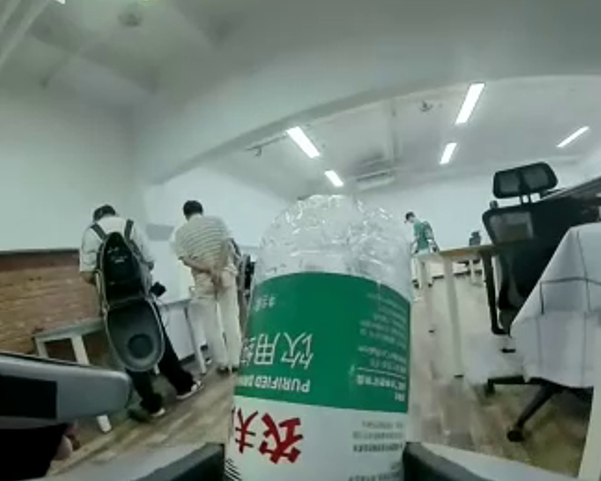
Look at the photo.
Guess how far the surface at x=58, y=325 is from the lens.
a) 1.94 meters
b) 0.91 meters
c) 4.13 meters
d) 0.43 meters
a) 1.94 meters
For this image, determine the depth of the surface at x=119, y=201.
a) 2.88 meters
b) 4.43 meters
a) 2.88 meters
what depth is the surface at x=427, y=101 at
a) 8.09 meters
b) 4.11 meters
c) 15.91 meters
b) 4.11 meters
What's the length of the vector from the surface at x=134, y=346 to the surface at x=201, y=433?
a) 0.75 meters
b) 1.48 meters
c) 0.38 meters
a) 0.75 meters
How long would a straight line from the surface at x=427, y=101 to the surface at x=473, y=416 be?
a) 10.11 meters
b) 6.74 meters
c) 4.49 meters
c) 4.49 meters
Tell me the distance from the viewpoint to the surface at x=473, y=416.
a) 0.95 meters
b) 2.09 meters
a) 0.95 meters
